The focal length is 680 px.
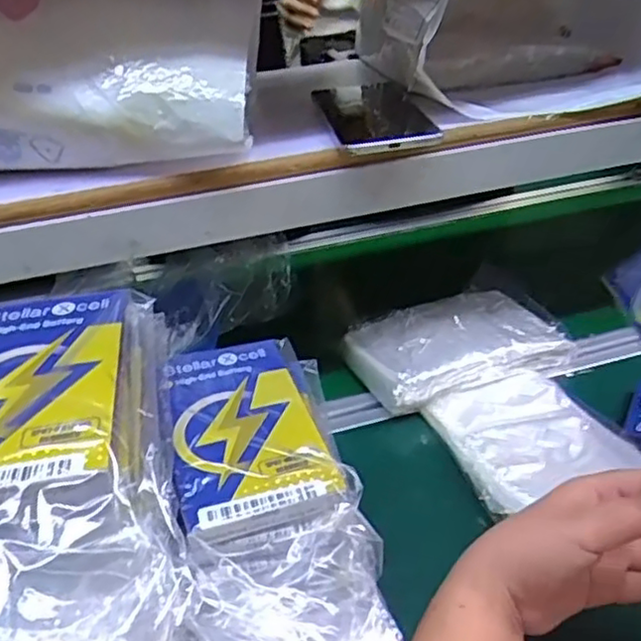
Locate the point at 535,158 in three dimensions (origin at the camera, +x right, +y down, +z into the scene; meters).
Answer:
(0.177, -0.133, 0.557)

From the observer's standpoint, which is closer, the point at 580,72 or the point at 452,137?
the point at 452,137

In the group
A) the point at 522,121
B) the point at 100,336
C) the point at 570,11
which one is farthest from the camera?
the point at 570,11

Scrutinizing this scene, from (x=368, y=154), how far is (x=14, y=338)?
27.3cm

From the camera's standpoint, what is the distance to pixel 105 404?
0.287 meters

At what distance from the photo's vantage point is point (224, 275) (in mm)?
589

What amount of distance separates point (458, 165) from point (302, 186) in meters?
0.131

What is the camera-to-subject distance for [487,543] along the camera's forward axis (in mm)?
357

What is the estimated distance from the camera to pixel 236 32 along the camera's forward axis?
46.6 cm

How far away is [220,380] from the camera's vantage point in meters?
0.392

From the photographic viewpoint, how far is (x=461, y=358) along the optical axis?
59.2 centimetres

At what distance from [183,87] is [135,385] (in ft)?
0.707

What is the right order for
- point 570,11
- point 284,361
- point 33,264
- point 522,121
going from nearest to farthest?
point 284,361 → point 33,264 → point 522,121 → point 570,11

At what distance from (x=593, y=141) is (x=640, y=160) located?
50 millimetres

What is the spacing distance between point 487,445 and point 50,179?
0.383 meters

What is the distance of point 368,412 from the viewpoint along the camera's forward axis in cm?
60.1

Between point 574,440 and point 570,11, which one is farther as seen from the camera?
point 570,11

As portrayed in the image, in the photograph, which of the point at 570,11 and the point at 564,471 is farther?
the point at 570,11

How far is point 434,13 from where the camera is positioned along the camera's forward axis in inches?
19.10

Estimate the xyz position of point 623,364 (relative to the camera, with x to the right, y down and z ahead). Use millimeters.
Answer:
(286, 42, 639)

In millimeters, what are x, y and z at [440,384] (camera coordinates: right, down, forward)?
(103, 55, 584)

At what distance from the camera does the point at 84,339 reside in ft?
1.080

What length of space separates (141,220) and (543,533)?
1.069 feet
